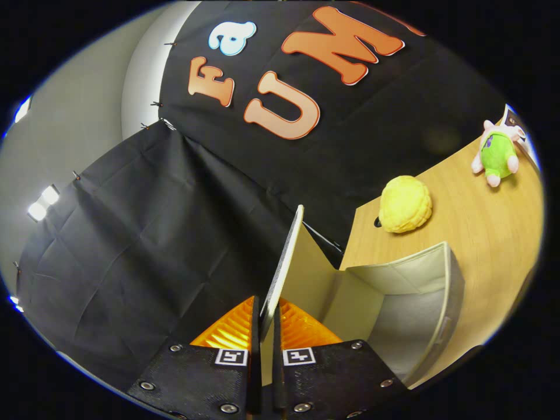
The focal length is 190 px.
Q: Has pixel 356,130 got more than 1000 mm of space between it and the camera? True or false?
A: false
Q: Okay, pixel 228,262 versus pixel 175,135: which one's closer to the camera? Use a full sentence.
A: Of pixel 228,262 and pixel 175,135, the one in front from the camera's view is pixel 228,262.
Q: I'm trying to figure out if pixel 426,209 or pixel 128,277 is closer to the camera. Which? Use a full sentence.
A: The nearer to the camera, of pixel 426,209 and pixel 128,277, is pixel 426,209.
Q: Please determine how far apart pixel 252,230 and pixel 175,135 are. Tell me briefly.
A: Straight-line distance, pixel 252,230 to pixel 175,135: 846 mm.
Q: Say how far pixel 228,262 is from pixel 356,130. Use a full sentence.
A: The distance of pixel 228,262 from pixel 356,130 is about 783 mm.
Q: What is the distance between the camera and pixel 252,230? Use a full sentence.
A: The depth of pixel 252,230 is 887 mm.
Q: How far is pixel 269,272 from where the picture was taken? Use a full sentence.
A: The z-distance from the camera to pixel 269,272 is 810 mm.
